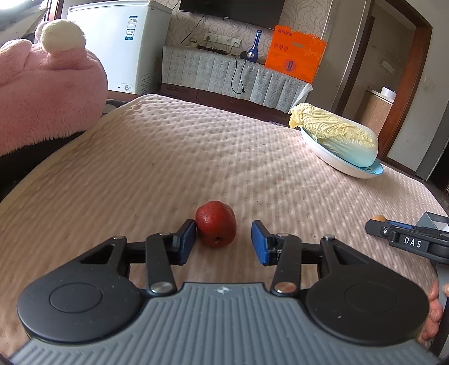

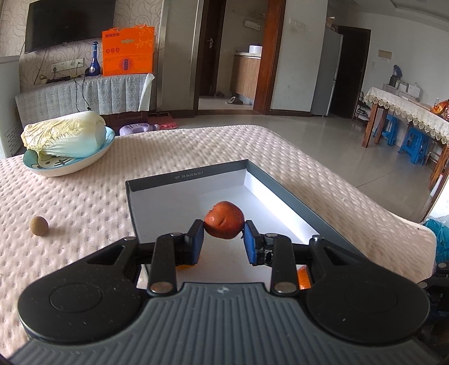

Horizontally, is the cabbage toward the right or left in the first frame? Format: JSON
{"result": "right"}
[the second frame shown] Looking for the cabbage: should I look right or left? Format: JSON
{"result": "left"}
